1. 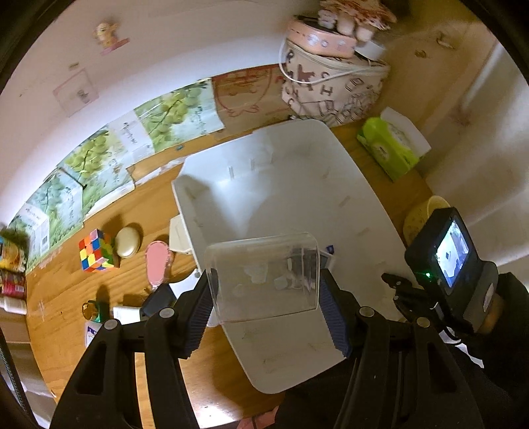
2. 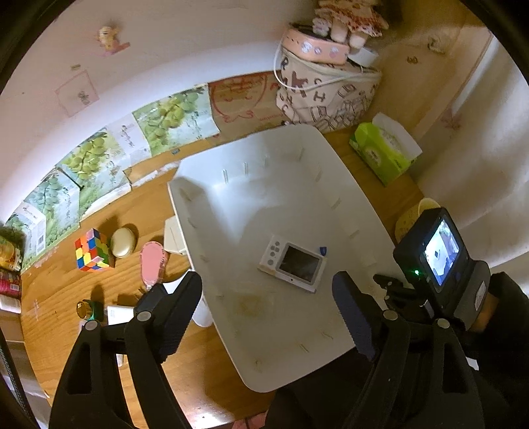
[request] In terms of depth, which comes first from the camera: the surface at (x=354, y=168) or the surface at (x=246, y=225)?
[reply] In the comparison between the surface at (x=354, y=168) and the surface at (x=246, y=225), the closer to the camera is the surface at (x=246, y=225).
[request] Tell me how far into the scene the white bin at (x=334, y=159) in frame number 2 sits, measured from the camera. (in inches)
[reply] The white bin at (x=334, y=159) in frame number 2 lies at roughly 11.5 in from the camera.
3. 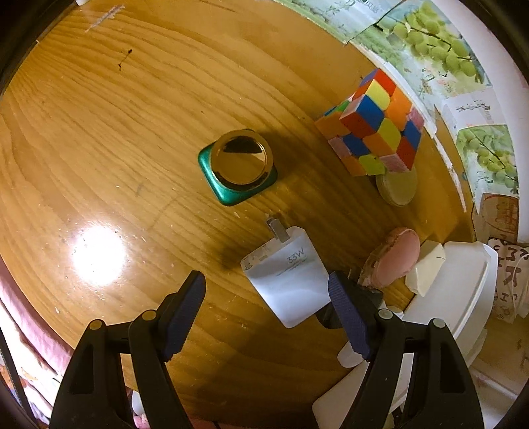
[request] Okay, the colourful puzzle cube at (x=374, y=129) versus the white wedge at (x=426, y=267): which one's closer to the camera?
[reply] Looking at the colourful puzzle cube at (x=374, y=129) and the white wedge at (x=426, y=267), the camera sits closer to the colourful puzzle cube.
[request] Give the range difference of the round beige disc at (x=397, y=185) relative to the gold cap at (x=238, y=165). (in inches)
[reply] The depth gap between the gold cap at (x=238, y=165) and the farther round beige disc at (x=397, y=185) is 2.1 in.
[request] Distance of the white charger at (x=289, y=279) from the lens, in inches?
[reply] In camera coordinates, the white charger at (x=289, y=279) has a depth of 4.8 in.
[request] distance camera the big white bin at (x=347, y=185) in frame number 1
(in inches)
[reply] Relative to the camera, the big white bin at (x=347, y=185) in frame number 1 sits at a depth of 11.8 in.
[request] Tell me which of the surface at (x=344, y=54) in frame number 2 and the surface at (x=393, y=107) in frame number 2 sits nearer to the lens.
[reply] Measured from the camera, the closer of the surface at (x=344, y=54) in frame number 2 and the surface at (x=393, y=107) in frame number 2 is the surface at (x=344, y=54) in frame number 2.
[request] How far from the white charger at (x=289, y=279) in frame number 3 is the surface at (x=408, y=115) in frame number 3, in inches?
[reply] The 3D distance between the surface at (x=408, y=115) in frame number 3 and the white charger at (x=289, y=279) in frame number 3 comes to 5.4 in.
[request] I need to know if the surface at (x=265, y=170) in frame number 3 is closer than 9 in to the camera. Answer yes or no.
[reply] yes
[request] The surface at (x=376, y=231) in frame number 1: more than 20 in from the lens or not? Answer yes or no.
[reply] no
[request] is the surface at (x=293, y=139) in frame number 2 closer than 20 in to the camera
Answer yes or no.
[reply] yes
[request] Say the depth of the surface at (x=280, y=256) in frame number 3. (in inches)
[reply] The camera is separated from the surface at (x=280, y=256) in frame number 3 by 4.7 in.
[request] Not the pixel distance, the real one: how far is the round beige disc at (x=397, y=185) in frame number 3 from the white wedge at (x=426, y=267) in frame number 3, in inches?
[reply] The real-world distance between the round beige disc at (x=397, y=185) in frame number 3 and the white wedge at (x=426, y=267) in frame number 3 is approximately 4.0 in.
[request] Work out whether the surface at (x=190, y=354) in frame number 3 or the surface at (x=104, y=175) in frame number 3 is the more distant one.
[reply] Between the surface at (x=190, y=354) in frame number 3 and the surface at (x=104, y=175) in frame number 3, the one lying at greater depth is the surface at (x=190, y=354) in frame number 3.
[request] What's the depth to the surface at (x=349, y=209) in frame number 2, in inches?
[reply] The distance between the lens and the surface at (x=349, y=209) in frame number 2 is 12.0 in.
